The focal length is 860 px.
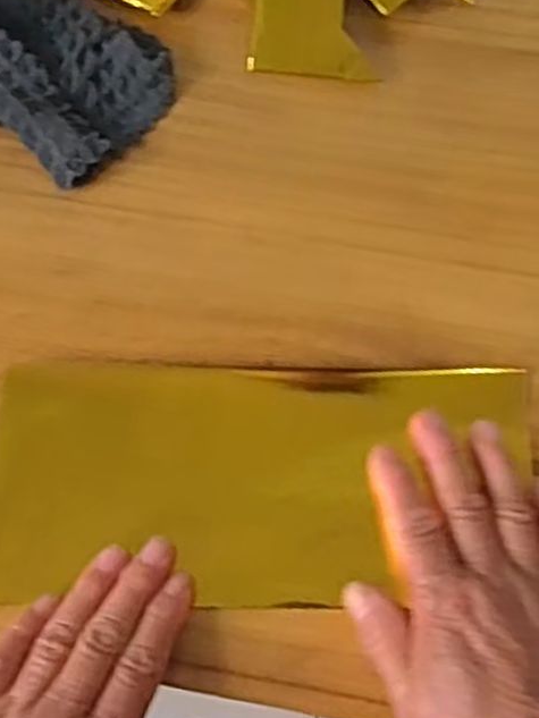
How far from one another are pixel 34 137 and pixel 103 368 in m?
0.132

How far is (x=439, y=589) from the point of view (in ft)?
1.175

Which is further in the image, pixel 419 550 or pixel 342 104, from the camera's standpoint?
pixel 342 104

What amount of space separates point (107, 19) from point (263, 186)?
0.135 m

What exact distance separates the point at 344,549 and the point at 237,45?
0.921 feet

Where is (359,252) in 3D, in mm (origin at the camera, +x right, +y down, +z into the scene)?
(46, -55, 435)

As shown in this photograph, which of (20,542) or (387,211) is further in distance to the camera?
(387,211)

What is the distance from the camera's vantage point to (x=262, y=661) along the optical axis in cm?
38.2

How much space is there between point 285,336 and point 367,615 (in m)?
0.135

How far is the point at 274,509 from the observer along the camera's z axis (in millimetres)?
424

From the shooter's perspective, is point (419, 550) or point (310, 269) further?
point (310, 269)

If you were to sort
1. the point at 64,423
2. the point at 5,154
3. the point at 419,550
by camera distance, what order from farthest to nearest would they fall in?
the point at 5,154, the point at 64,423, the point at 419,550

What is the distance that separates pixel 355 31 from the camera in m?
0.473

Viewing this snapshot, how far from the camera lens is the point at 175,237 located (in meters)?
0.442

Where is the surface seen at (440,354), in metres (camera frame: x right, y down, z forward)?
(0.085, -0.002, 0.421)

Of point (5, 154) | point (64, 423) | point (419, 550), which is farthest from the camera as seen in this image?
point (5, 154)

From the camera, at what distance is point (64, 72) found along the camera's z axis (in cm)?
46.0

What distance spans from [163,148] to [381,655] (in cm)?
27.3

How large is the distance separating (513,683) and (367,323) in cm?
17.3

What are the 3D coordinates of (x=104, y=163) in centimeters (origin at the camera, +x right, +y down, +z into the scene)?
(-8.7, -10.4, 45.4)

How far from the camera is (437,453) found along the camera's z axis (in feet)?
1.289

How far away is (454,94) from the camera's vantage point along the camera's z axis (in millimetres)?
462

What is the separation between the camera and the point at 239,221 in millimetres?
442
